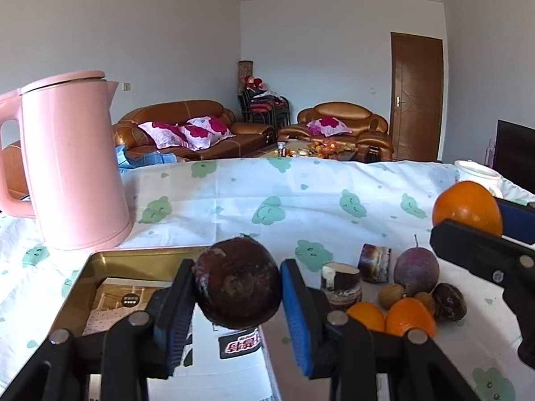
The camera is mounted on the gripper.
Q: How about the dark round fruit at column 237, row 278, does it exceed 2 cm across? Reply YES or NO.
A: YES
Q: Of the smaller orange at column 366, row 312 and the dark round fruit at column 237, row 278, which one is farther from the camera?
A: The smaller orange, by depth.
